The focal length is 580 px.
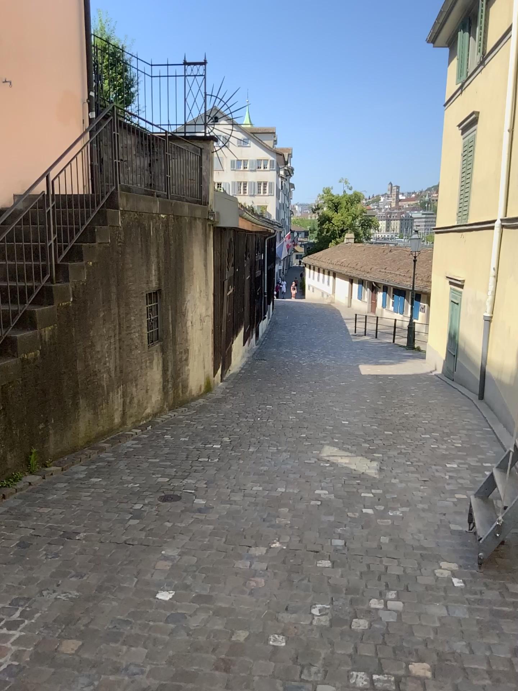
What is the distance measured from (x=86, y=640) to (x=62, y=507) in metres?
1.73

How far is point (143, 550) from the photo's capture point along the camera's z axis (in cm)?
341

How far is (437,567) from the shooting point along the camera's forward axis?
326 cm

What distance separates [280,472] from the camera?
500 cm

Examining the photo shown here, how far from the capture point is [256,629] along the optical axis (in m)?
2.60

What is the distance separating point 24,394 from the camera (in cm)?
475

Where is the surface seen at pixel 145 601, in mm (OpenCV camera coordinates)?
(-561, 1267, 2822)

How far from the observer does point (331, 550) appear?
3.44 metres

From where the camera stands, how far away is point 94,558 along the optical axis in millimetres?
3285

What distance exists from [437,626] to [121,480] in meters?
2.89

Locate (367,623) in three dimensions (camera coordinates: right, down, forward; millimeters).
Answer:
(493, 1292, 2656)

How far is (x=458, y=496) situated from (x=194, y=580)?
236cm

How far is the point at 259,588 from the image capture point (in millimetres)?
2969

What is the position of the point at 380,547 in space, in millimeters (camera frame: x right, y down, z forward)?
(730, 1240, 3492)

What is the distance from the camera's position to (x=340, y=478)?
191 inches
